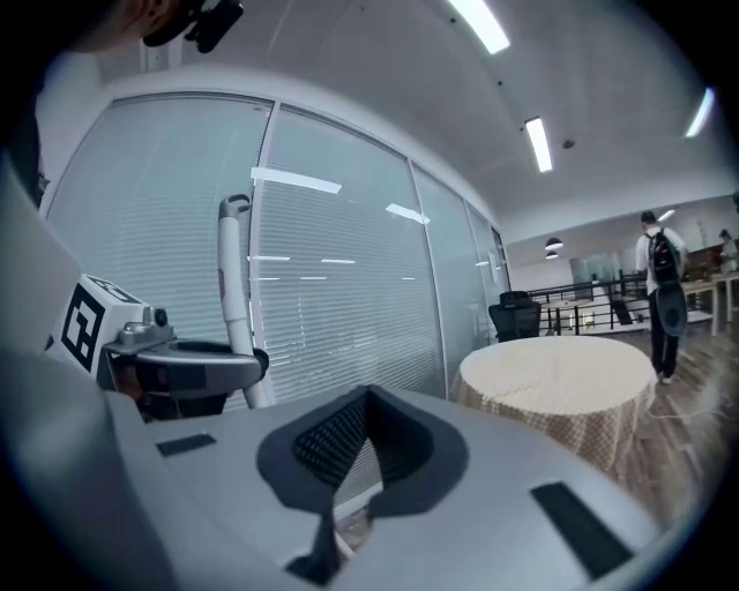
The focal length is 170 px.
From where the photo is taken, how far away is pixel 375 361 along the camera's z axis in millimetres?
833

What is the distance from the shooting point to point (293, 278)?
65.0cm

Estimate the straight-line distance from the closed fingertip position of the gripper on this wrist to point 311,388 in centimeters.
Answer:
65.4

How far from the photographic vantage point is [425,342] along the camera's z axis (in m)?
1.079

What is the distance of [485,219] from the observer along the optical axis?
2441 mm

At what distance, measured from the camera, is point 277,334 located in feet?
1.935

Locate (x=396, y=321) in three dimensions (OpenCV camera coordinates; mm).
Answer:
(137, 132, 949)

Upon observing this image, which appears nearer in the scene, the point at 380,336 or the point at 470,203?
the point at 380,336

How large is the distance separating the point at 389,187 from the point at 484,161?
2.313 m

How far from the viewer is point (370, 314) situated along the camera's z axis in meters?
0.847

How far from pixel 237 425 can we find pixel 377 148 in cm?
153.4

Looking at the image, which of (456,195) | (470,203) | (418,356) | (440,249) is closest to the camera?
(418,356)

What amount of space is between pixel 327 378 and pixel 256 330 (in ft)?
1.107

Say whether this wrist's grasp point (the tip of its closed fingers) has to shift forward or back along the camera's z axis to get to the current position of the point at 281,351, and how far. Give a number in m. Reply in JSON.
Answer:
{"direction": "forward", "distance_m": 0.481}

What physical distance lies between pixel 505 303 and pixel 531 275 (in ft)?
9.605

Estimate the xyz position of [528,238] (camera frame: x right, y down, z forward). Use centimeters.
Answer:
(333.2, -126.4, 287.6)

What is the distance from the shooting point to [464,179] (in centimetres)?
215.6

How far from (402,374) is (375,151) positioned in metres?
1.496

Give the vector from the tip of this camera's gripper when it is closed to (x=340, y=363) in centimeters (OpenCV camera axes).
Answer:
(-13.0, 23.0, 61.6)

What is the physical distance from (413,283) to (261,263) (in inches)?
32.86

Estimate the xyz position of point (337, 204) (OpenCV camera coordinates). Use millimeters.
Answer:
(-170, -465, 807)

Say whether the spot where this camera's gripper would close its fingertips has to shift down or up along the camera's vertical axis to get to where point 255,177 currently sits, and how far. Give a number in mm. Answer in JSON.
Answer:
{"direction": "up", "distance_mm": 565}

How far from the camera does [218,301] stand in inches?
19.03

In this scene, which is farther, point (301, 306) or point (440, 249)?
point (440, 249)

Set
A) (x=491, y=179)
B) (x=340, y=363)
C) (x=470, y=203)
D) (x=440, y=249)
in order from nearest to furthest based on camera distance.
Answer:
(x=340, y=363)
(x=440, y=249)
(x=470, y=203)
(x=491, y=179)

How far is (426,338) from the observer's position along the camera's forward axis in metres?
1.088

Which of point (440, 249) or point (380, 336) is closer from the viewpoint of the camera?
point (380, 336)
